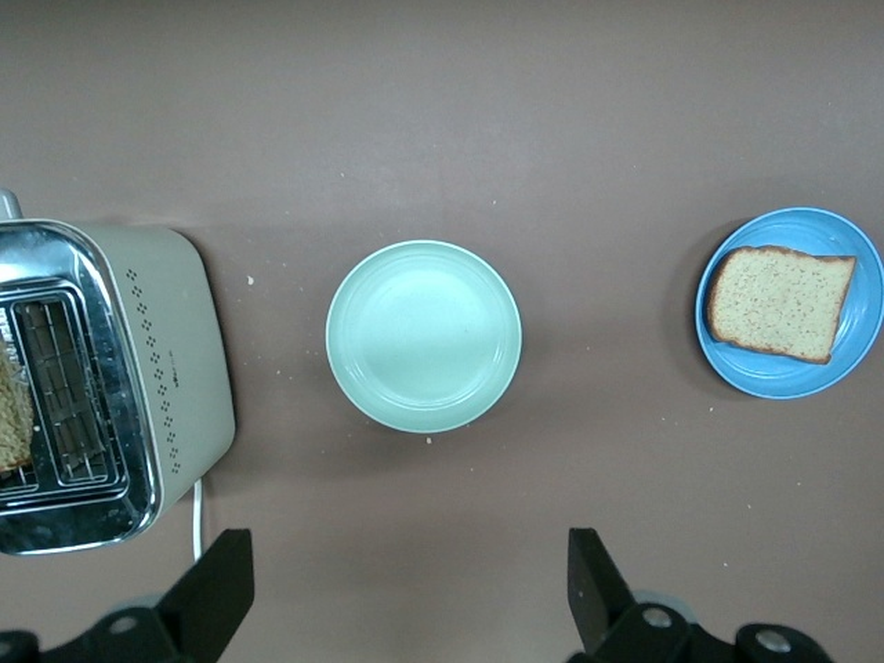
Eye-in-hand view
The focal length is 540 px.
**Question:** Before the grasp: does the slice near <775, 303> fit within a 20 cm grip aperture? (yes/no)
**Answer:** Yes

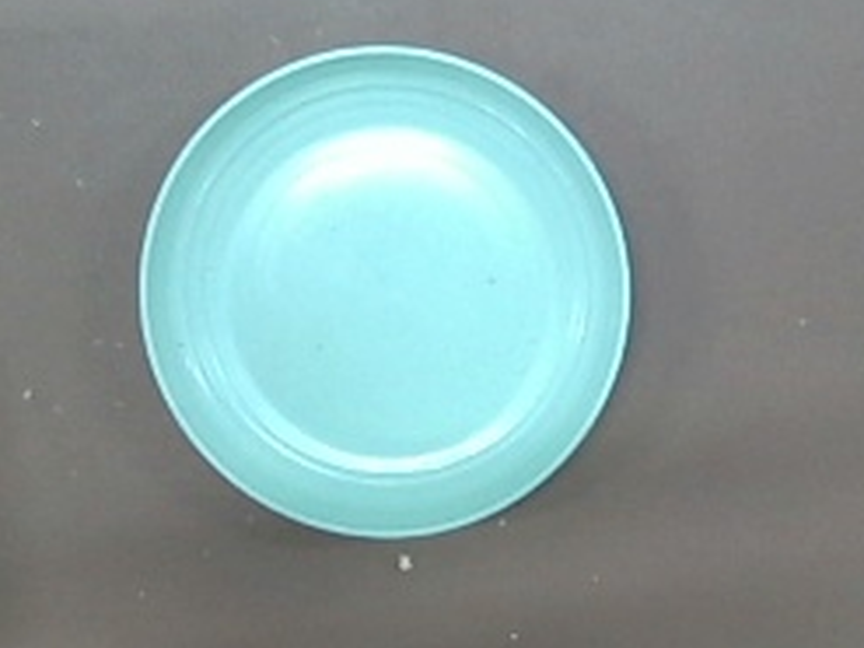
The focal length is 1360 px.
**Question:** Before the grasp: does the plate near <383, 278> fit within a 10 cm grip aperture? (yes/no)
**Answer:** No

